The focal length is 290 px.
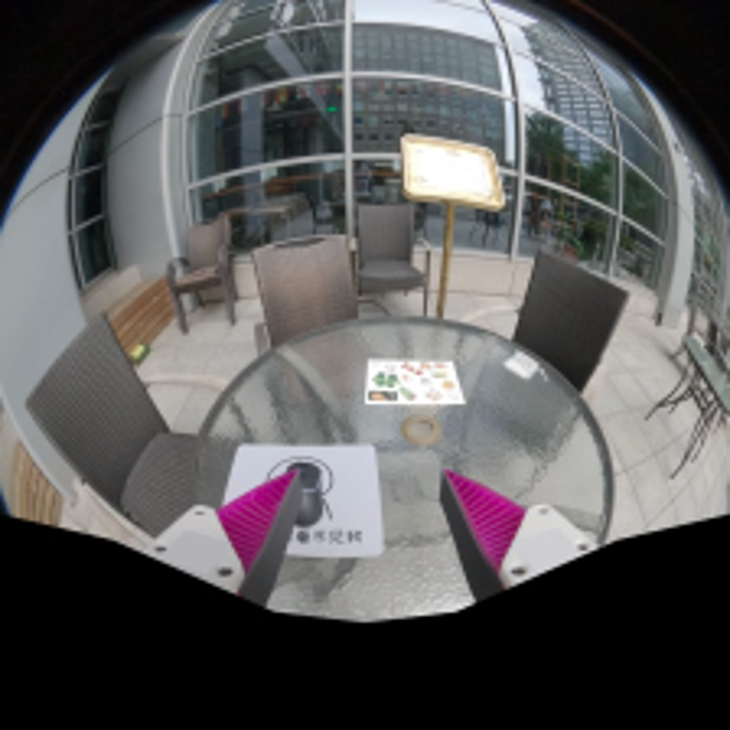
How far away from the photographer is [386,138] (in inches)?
80.76

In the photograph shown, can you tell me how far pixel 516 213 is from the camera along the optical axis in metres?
2.353

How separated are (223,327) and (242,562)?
277.5 cm

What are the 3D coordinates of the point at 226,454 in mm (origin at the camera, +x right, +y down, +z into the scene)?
(-272, 177, 491)

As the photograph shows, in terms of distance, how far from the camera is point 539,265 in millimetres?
1120

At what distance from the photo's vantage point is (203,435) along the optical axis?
0.526m

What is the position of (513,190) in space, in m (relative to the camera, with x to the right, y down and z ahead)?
(1.560, -1.832, 2.283)

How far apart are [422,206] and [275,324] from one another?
2167 mm

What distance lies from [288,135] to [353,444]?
3017 millimetres

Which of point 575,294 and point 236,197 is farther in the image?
point 236,197

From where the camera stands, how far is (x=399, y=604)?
28.3 centimetres

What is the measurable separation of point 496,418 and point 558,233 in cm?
337.7

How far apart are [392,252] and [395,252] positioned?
30mm

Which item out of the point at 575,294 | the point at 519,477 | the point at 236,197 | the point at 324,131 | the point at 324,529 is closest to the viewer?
the point at 324,529

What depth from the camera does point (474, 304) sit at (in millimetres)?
2741

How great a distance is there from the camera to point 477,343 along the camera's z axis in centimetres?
77.3

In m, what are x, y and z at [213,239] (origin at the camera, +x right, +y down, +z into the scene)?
(-1.556, -1.274, 2.410)

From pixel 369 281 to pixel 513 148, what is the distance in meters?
2.201

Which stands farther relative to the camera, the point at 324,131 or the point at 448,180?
the point at 324,131

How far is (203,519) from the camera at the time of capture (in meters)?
0.087

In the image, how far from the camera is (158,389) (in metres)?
1.763

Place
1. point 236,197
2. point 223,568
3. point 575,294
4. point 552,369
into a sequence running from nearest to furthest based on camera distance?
point 223,568 → point 552,369 → point 575,294 → point 236,197
